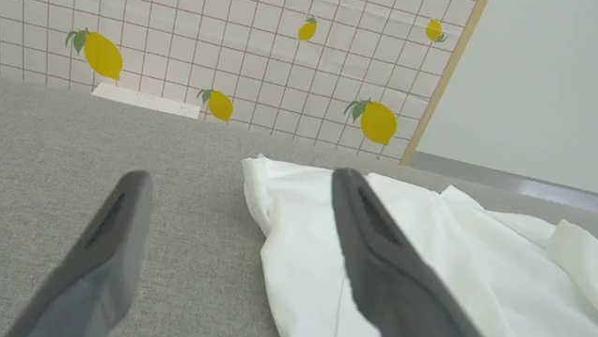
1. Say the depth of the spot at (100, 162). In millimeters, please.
Its depth is about 333 millimeters.
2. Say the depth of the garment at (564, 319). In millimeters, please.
Its depth is about 326 millimeters.
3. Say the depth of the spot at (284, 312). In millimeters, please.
Its depth is about 250 millimeters.
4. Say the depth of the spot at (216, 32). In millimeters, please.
Its depth is about 899 millimeters.
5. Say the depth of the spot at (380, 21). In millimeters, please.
Its depth is about 914 millimeters.
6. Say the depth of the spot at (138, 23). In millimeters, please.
Its depth is about 878 millimeters.
